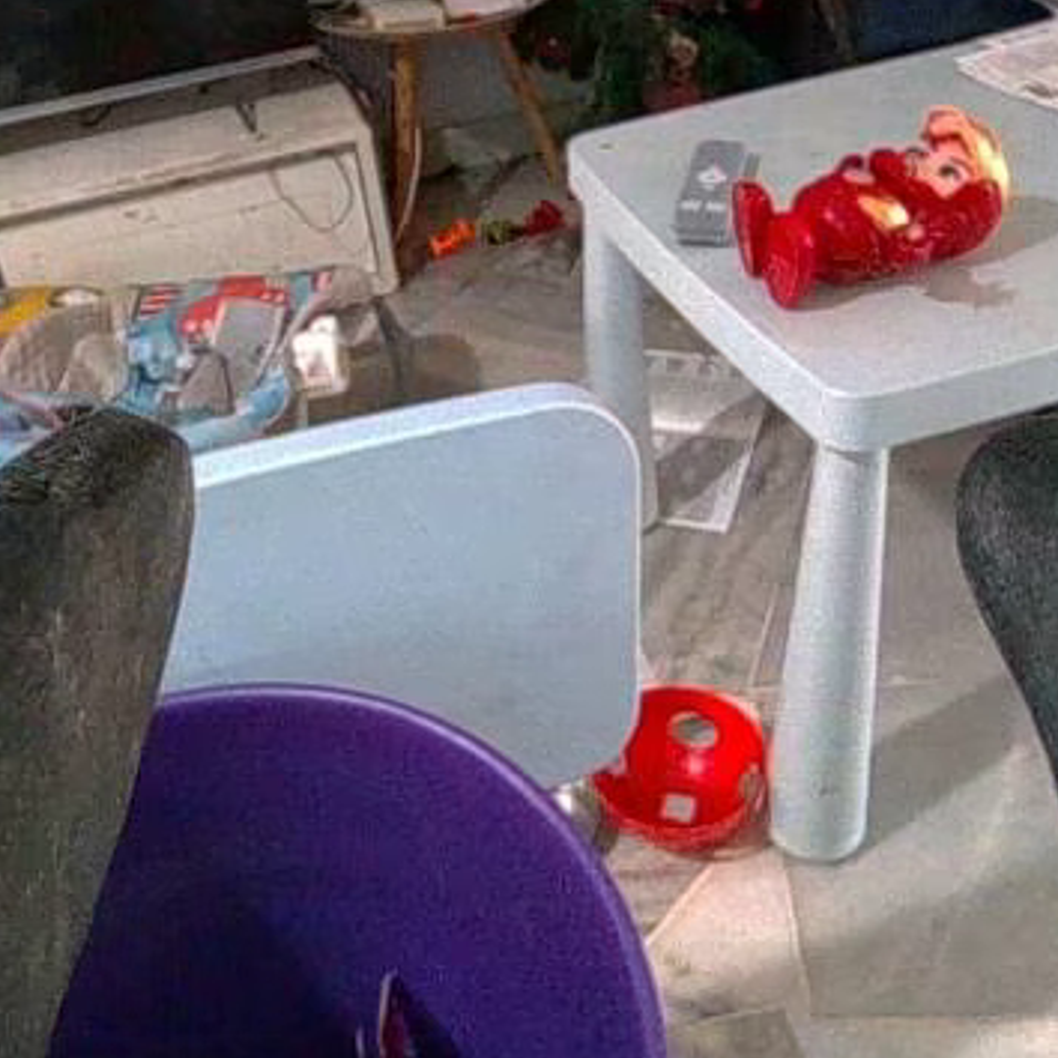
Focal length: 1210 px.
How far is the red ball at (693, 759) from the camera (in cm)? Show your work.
Actual size ≈ 14.3 cm
Endpoints: (651, 844), (726, 695)
Size in the image = √((726 - 651)² + (844 - 695)²) = 167 px
Depth = focal length × actual size / size in the image = 1210 × 14.3 / 167 = 103.6 cm
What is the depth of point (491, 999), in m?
0.442
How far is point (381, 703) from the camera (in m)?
0.417
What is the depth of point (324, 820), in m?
0.454
